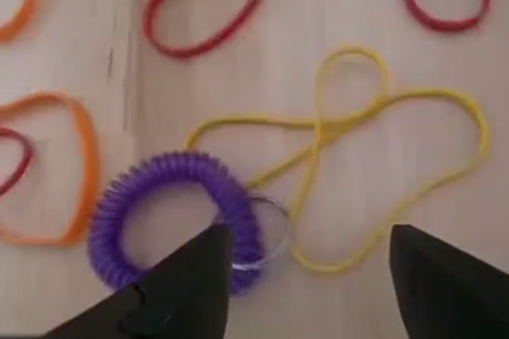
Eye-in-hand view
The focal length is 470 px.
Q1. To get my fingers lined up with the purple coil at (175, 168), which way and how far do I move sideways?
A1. I'd say 40 mm to the left.

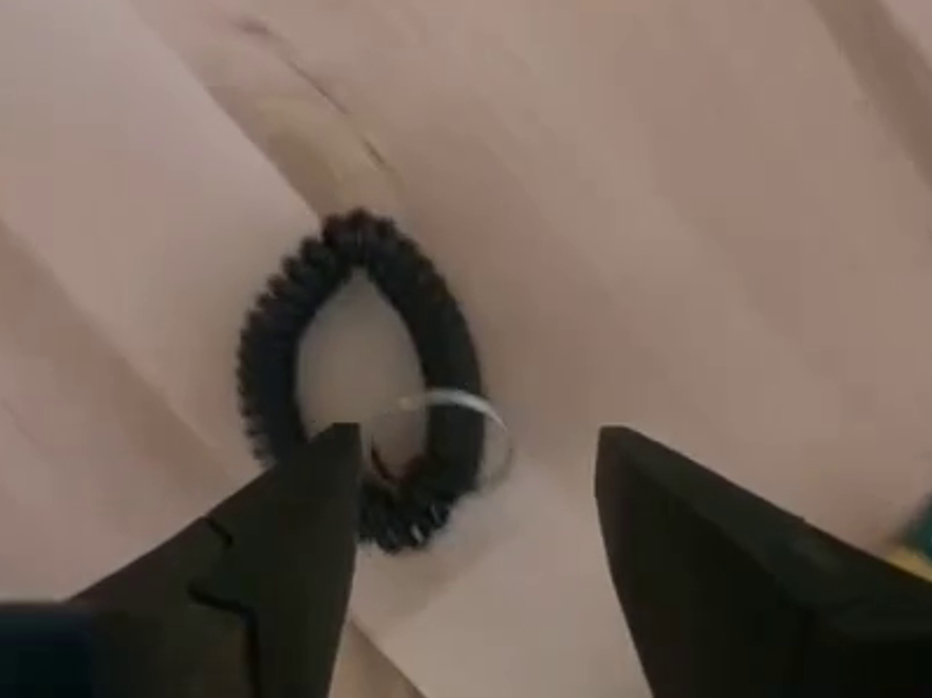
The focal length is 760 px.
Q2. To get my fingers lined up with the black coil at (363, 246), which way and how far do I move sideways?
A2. I'd say 20 mm to the left.

